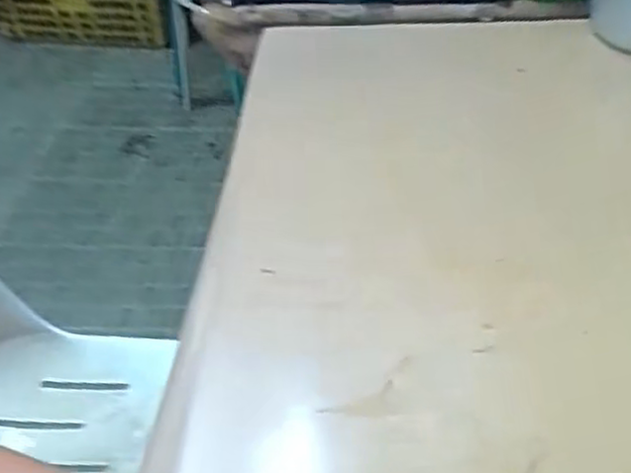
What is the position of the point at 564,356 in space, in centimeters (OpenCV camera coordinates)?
(17.4, 8.4, 45.9)

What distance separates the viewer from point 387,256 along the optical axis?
1.732 feet

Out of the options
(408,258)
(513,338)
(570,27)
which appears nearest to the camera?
(513,338)

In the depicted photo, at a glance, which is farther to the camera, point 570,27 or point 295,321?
point 570,27

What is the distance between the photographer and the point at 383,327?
48.6 cm

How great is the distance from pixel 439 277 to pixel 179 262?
1.377 metres

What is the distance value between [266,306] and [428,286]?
123 millimetres

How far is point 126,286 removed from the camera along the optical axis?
5.962 feet

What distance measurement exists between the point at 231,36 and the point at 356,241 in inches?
29.58

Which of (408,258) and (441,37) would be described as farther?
(441,37)

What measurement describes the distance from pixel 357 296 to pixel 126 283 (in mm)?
1404

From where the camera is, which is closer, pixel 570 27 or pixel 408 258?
pixel 408 258

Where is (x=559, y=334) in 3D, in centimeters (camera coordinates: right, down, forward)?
(17.5, 7.1, 47.3)

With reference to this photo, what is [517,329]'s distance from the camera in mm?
483

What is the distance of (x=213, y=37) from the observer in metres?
1.217

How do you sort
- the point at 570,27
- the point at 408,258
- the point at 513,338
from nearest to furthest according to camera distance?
the point at 513,338, the point at 408,258, the point at 570,27

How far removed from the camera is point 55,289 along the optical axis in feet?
6.163

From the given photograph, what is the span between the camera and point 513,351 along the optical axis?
470 millimetres

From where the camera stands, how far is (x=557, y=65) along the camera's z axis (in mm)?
844

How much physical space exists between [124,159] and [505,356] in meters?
1.936

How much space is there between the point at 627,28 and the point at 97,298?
1403 millimetres

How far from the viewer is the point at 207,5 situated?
114.7 cm

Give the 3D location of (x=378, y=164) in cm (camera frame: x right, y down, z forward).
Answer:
(9.0, -9.7, 94.4)
